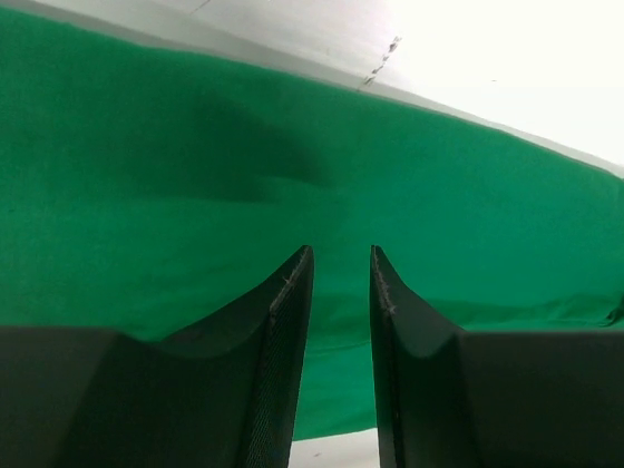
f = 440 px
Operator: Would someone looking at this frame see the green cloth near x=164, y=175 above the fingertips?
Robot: yes
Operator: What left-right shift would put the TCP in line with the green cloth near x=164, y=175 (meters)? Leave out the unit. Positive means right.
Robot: -0.054
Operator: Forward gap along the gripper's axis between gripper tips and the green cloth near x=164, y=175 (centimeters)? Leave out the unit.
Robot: 1.1
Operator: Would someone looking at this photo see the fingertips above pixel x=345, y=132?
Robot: no
